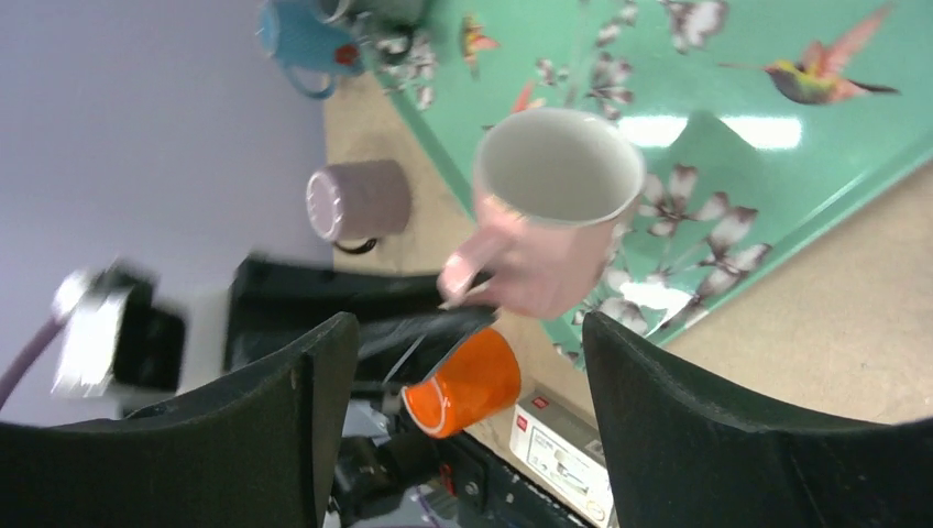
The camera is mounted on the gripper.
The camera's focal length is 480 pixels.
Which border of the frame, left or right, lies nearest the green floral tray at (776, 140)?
right
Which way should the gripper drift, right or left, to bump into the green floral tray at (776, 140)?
right
